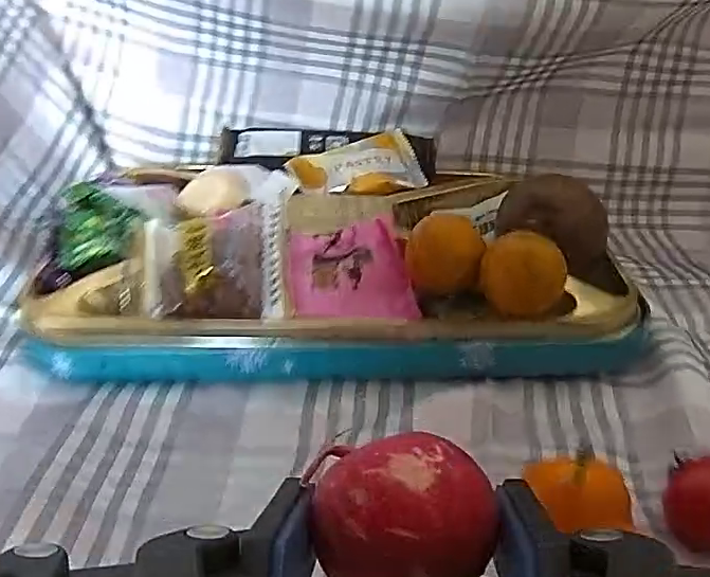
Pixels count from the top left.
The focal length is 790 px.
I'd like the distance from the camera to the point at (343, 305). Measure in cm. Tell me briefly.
34.6 cm or so.
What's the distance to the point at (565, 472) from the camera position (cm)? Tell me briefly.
Around 24.3 cm.
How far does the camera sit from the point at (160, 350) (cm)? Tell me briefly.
Estimated at 33.0 cm.
